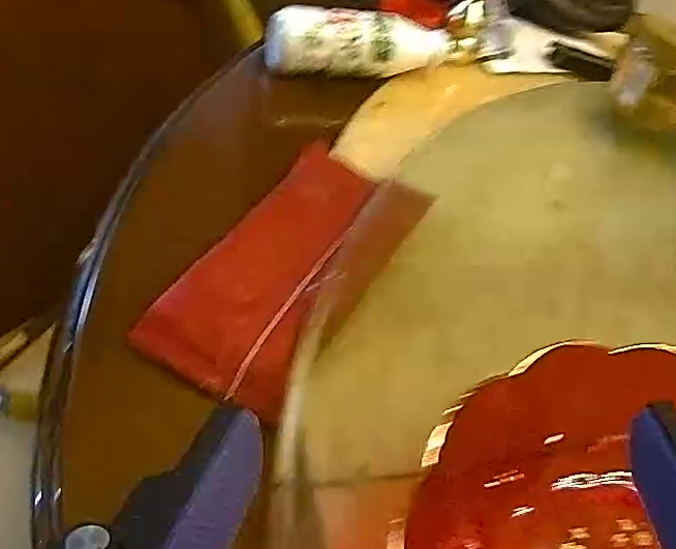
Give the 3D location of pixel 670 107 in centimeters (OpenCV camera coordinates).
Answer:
(27.6, -14.1, 47.0)

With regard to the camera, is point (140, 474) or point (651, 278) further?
point (651, 278)

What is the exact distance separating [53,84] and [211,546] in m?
1.11

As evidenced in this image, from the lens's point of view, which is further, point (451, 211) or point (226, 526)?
point (451, 211)

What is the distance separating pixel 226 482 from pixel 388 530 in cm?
17.0

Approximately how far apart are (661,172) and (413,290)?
291 millimetres

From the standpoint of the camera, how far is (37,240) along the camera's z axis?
3.827ft

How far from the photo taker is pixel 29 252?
1.16 meters

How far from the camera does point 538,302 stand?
0.35 m

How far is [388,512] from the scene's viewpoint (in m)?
0.25

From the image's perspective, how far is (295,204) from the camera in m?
0.35

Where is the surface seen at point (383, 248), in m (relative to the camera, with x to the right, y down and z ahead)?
(0.024, -0.014, 0.341)

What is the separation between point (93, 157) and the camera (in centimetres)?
118.2

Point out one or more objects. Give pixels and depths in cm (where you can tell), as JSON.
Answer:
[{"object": "glass turntable", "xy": [579, 207]}, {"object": "fallen milk bottle", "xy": [352, 40], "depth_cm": 46.0}, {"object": "red packet", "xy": [256, 277], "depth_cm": 30.9}]

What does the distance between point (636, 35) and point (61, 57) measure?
3.020 ft

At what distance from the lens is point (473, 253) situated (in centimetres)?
36.7

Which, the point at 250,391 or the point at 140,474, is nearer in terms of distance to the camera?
the point at 140,474

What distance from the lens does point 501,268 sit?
36.4 centimetres
